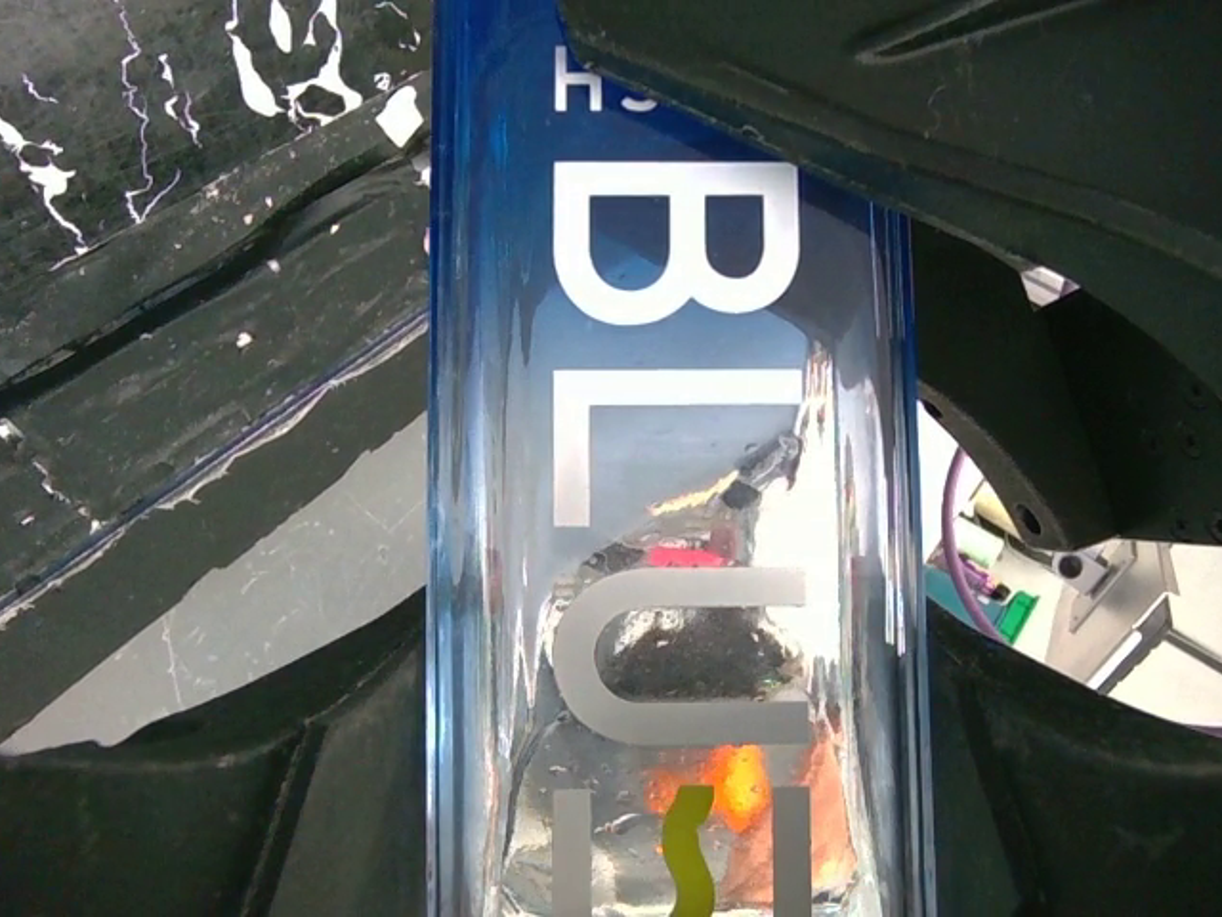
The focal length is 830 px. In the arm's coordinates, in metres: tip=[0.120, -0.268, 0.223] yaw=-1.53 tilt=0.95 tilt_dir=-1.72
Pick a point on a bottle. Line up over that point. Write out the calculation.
Bottle: at (678, 765)
Spot straight below the gripper: (37, 130)
Gap right in the image ≈ -0.035 m, after correcting for the viewing angle (in raw pixels, the point is right of the landing spot)
Gap up in the image ≈ 0.047 m, after correcting for the viewing angle (in raw pixels, the point is below the landing spot)
Image right, in the arm's axes = (cos(yaw), sin(yaw)) = (cos(-1.53), sin(-1.53)) = (0.041, -0.999)
Image up, in the arm's axes = (-sin(yaw), cos(yaw)) = (0.999, 0.041)
Move = gap right × image right + gap up × image up = -0.035 × (0.041, -0.999) + 0.047 × (0.999, 0.041) = (0.046, 0.037) m
Goal = tip + move = (0.120, -0.268) + (0.046, 0.037) = (0.166, -0.231) m
Length of the move = √(0.046² + 0.037²) = 0.059 m
Lined up to begin with (within 0.02 m)? 0.059 ≥ 0.02, so no
